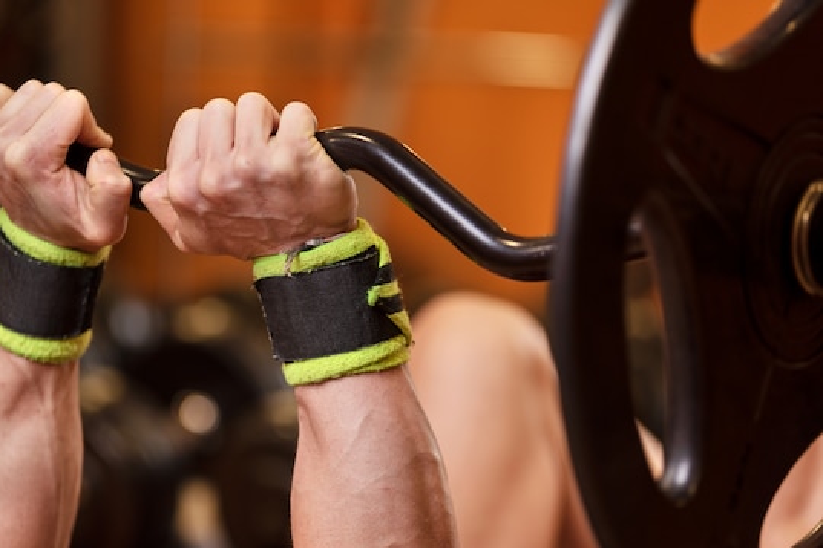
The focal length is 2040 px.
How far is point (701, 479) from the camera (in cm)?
97.9
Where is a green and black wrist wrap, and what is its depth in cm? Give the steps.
Position in the image: (334, 308)
Endpoints: (259, 257), (406, 358)
Apparent size = sqrt((406 - 259)^2 + (358 - 257)^2) = 178 px
Actual size ≈ 9.3 cm
Distance = focal length * actual size / apparent size = 2040 * 9.3 / 178 = 106.6 cm
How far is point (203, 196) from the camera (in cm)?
104.3
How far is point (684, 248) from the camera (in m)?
0.949
